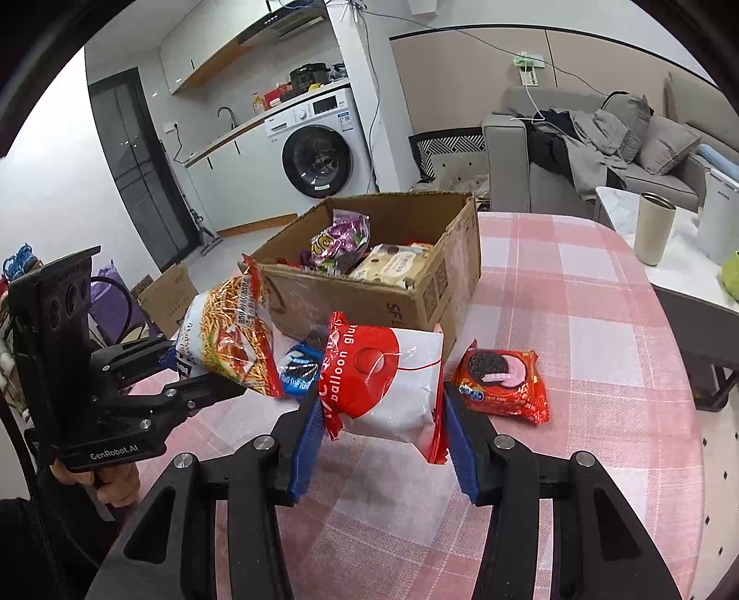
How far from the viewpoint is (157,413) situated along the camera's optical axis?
11.2 cm

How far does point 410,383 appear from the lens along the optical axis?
0.104m

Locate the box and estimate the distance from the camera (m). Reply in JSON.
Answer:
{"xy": [407, 300], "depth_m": 0.158}

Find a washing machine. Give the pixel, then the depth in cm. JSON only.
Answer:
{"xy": [318, 153], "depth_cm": 155.5}

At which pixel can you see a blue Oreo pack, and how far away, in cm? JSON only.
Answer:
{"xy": [299, 369], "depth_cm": 23.3}

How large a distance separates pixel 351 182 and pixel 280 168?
614 millimetres

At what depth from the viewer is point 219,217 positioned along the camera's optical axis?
230.9cm

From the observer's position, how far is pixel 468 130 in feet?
5.076

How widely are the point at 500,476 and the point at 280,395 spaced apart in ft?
0.393

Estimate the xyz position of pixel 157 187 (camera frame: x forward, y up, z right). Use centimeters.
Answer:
(174.4, 120.4, -204.4)

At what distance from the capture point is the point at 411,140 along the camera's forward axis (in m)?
1.679

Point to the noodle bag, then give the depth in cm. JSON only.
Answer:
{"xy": [226, 333], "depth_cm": 13.5}

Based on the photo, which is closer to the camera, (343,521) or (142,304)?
(343,521)

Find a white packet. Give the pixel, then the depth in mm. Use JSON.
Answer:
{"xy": [393, 263], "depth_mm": 224}

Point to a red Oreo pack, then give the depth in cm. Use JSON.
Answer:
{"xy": [504, 383], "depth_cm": 18.1}

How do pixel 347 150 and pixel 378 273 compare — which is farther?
pixel 347 150

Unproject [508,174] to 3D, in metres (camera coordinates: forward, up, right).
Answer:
(1.040, 0.642, 0.553)

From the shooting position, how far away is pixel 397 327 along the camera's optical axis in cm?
18.0

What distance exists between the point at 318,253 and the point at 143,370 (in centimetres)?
20.8

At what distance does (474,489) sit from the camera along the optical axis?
0.063m

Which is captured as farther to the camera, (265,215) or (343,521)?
(265,215)

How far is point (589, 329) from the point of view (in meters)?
0.219

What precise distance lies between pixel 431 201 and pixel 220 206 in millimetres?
2666
